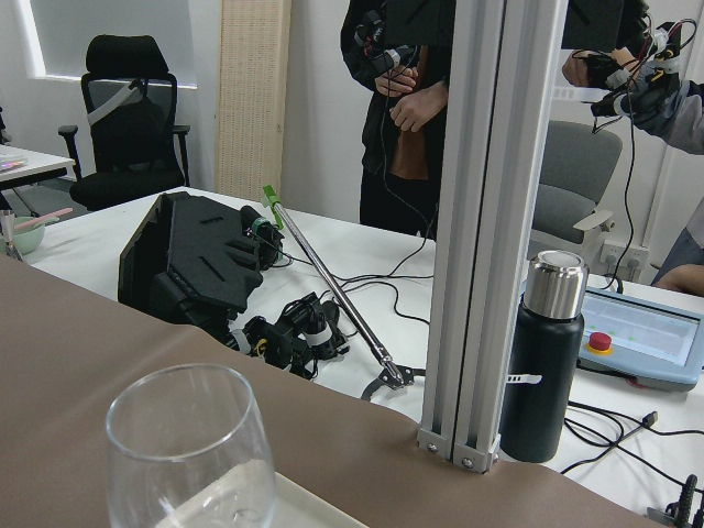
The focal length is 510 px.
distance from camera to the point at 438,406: 43.6 centimeters
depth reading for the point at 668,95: 96.8 centimeters
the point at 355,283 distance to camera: 100.1 centimeters
